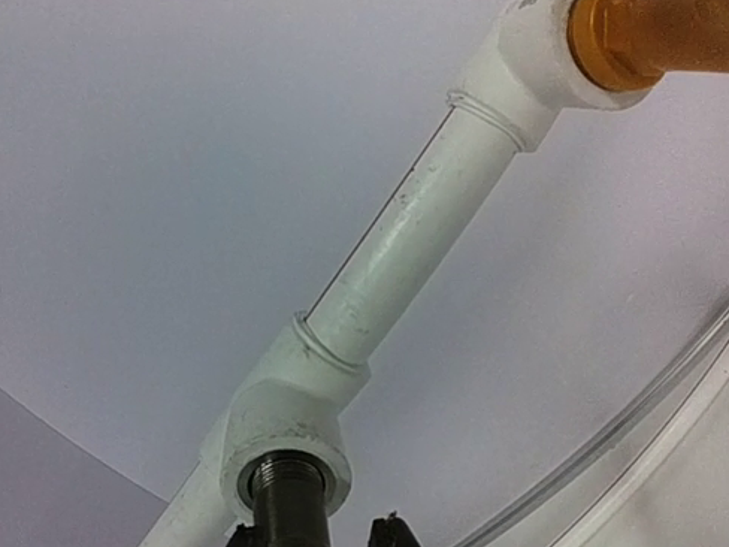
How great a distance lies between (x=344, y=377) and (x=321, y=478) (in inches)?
1.74

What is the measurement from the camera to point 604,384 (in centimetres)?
54.5

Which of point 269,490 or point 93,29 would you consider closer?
point 269,490

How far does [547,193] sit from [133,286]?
44.7cm

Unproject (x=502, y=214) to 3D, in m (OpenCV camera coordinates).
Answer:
(0.134, -0.057, 0.484)

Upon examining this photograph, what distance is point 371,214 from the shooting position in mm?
490

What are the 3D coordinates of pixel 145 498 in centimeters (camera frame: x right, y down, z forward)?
(-31.3, 32.7, 65.1)

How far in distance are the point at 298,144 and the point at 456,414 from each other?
34.5cm

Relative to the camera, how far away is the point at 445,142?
0.508 ft

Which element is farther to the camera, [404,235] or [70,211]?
[70,211]

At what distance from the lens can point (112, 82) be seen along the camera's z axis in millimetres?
452

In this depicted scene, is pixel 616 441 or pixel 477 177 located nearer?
pixel 477 177

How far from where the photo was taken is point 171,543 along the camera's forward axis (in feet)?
0.62

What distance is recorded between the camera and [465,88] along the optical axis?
0.15 meters

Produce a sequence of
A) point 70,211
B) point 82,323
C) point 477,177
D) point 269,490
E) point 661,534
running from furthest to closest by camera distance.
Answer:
point 82,323, point 70,211, point 661,534, point 477,177, point 269,490

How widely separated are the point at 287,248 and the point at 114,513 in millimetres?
451

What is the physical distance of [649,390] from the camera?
0.53 meters

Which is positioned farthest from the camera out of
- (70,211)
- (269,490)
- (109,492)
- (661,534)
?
(109,492)

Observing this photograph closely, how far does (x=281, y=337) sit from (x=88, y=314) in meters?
0.48

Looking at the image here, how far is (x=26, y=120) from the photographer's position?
46.9 centimetres

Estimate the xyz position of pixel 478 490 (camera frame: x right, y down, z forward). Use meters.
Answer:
(0.152, 0.278, 0.615)

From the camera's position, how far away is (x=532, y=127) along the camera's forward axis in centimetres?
15.2

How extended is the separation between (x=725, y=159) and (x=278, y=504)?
1.789ft
